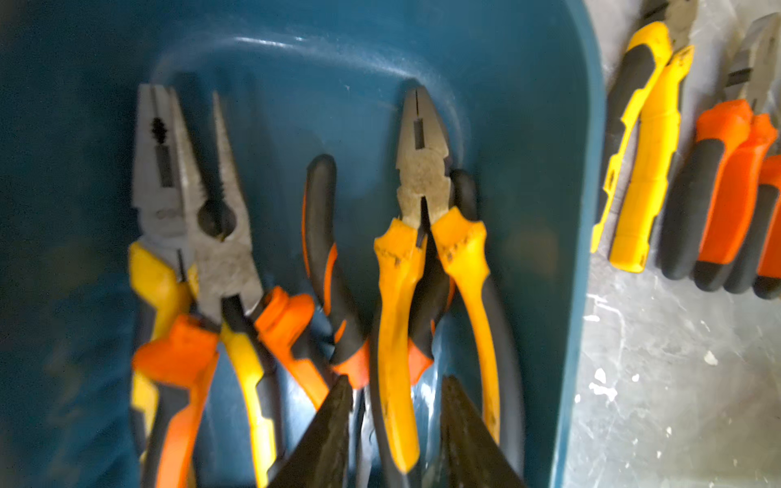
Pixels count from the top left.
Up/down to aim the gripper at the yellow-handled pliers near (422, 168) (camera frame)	up
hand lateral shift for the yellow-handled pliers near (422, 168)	right 1.2 centimetres
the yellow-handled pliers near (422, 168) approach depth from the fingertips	5.1 centimetres
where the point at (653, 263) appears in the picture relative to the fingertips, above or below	above
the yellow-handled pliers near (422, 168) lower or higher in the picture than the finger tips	higher
